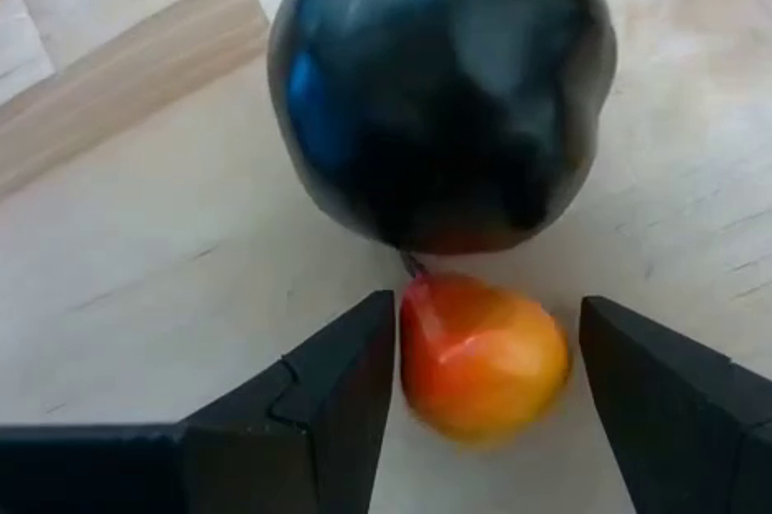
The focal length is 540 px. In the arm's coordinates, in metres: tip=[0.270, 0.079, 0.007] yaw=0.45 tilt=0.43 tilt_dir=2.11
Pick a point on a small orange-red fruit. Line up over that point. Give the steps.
Small orange-red fruit: at (419, 358)
Spot straight below the gripper: (489, 315)
Offset right in the picture ≈ -0.013 m
Offset up in the picture ≈ -0.006 m
Picture right, in the arm's axes = (cos(yaw), sin(yaw)) = (cos(0.45), sin(0.45)) = (0.900, 0.435)
Picture up, in the arm's axes = (-sin(yaw), cos(yaw)) = (-0.435, 0.900)
Move = offset right × picture right + offset up × picture up = -0.013 × (0.900, 0.435) + (-0.006) × (-0.435, 0.900) = (-0.009, -0.011) m
Goal = tip + move = (0.270, 0.079) + (-0.009, -0.011) = (0.261, 0.068) m
Length of the move = √((-0.009)² + (-0.011)²) = 0.014 m
Lined up already (within 0.02 m)? 0.014 < 0.02, so yes
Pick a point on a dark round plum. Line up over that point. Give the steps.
Dark round plum: at (439, 76)
Spot straight below the gripper: (489, 315)
Offset right in the picture ≈ -0.008 m
Offset up in the picture ≈ 0.035 m
Picture right, in the arm's axes = (cos(yaw), sin(yaw)) = (cos(0.45), sin(0.45)) = (0.900, 0.435)
Picture up, in the arm's axes = (-sin(yaw), cos(yaw)) = (-0.435, 0.900)
Move = offset right × picture right + offset up × picture up = -0.008 × (0.900, 0.435) + 0.035 × (-0.435, 0.900) = (-0.022, 0.028) m
Goal = tip + move = (0.270, 0.079) + (-0.022, 0.028) = (0.248, 0.107) m
Length of the move = √((-0.022)² + 0.028²) = 0.036 m
Lined up already (within 0.02 m)? 0.036 ≥ 0.02, so no
